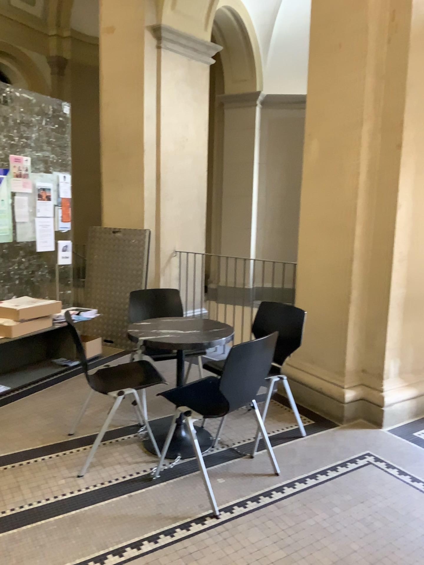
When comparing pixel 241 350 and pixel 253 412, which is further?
pixel 253 412

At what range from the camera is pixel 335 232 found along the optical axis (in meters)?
3.36

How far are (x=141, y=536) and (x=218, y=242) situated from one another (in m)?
3.27

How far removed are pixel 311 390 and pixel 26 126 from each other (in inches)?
124

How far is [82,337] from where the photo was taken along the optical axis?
4.45 metres

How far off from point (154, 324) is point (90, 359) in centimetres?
154

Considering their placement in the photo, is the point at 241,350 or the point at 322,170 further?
the point at 322,170

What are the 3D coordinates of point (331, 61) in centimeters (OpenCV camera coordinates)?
(82, -152, 327)

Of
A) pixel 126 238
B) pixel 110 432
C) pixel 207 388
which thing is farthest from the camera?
pixel 126 238

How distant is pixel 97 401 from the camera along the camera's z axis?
3508mm

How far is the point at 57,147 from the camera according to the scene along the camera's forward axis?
4.34 m

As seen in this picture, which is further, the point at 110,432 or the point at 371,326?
the point at 371,326

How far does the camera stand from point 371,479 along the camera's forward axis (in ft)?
8.35

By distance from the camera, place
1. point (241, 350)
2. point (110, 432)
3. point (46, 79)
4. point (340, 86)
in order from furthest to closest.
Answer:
point (46, 79) > point (340, 86) > point (110, 432) > point (241, 350)

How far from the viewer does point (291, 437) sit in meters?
3.05

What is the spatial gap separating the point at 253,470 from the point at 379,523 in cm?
69

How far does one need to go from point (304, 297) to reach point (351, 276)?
44 centimetres

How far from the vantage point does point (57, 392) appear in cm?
364

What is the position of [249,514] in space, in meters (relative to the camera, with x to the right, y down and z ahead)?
(0.17, 1.10, 2.23)

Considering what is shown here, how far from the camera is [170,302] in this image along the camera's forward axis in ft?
12.0

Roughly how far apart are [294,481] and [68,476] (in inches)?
46.9

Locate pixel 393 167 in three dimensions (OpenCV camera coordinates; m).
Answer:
(1.18, -0.74, 3.10)

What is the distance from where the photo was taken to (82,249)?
4.85m
